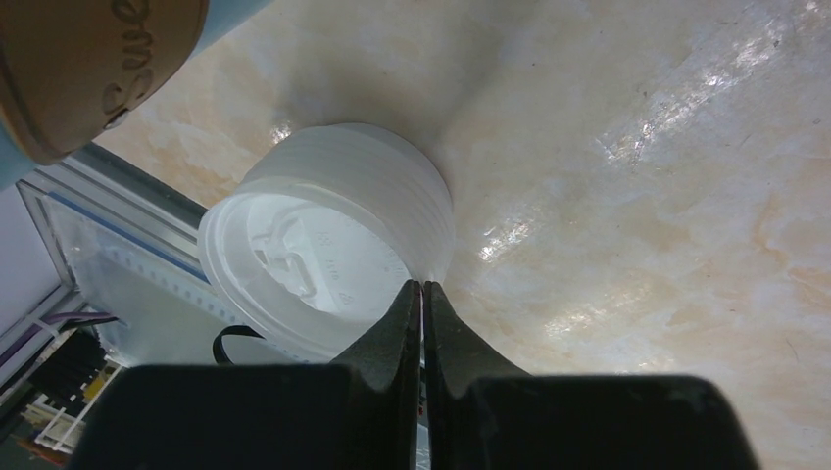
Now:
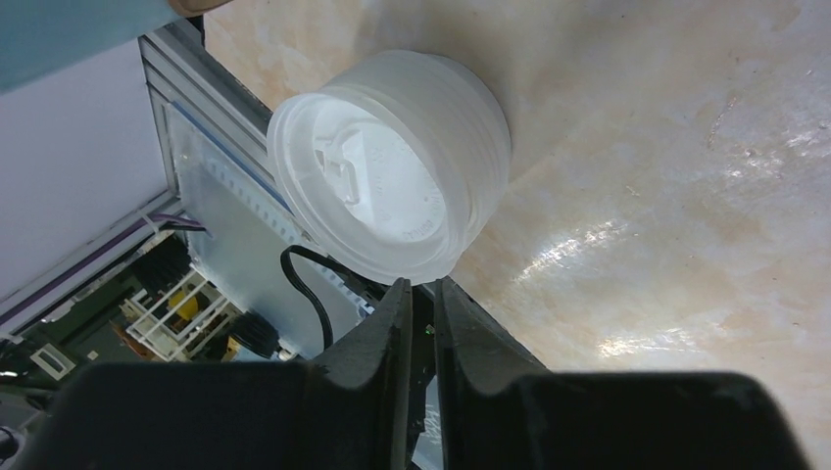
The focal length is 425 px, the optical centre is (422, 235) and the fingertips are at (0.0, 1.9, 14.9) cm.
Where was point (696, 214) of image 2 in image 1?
[631, 232]
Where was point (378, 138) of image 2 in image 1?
[320, 221]
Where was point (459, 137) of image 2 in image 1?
[397, 205]
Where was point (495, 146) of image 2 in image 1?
[433, 200]
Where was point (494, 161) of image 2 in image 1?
[436, 215]
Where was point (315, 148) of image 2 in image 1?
[253, 248]
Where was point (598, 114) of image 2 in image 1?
[525, 154]
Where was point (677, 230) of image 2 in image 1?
[616, 248]
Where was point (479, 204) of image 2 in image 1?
[433, 262]
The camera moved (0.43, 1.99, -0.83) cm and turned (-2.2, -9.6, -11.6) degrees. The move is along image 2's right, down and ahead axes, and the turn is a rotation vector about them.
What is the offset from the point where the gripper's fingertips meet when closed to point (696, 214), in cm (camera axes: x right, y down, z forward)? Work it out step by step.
Match in image 1: (631, 232)
Lens distortion: small
Without the rotation = (631, 232) rotated by (2.2, 9.6, 11.6) degrees = (725, 269)
Parallax in y = 269 - 214 = 55 px
Pixels from centre = 269 - 235 = 34 px
Depth = (focal length · move down - pixels from centre · move ahead) / parallax = (425 · 1.99 - 34 · (-0.83)) / 55 = (845.75 - (-28.22)) / 55 = 873.97 / 55 = 15.9 cm
Right of the camera = (x - centre x) · depth / focal length = (696 - 422) · 15.9 / 425 = 10.3 cm
Down from the camera = (y - centre y) · depth / focal length = (214 - 235) · 15.9 / 425 = -0.8 cm
Offset = (right, down, depth) - fingertips = (10.3, -0.8, 15.9) - (0.0, 1.9, 14.9) = (10.3, -2.7, 1.0) cm
If I closed now, would that point be between the fingertips? no
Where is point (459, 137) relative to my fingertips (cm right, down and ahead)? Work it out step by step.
Match in image 1: (397, 205)
Lens distortion: small
Without the rotation = (397, 205) rotated by (2.2, 9.6, 11.6) degrees = (476, 191)
Parallax in y = 191 - 137 = 54 px
Pixels from centre = 191 - 235 = -44 px
Depth = (focal length · move down - pixels from centre · move ahead) / parallax = (425 · 1.99 - (-44) · (-0.83)) / 54 = (845.75 - 36.52) / 54 = 809.23 / 54 = 15.0 cm
Right of the camera = (x - centre x) · depth / focal length = (459 - 422) · 15.0 / 425 = 1.3 cm
Down from the camera = (y - centre y) · depth / focal length = (137 - 235) · 15.0 / 425 = -3.5 cm
Offset = (right, down, depth) - fingertips = (1.3, -3.5, 15.0) - (0.0, 1.9, 14.9) = (1.3, -5.4, 0.1) cm
If I closed now, would that point be between the fingertips? no
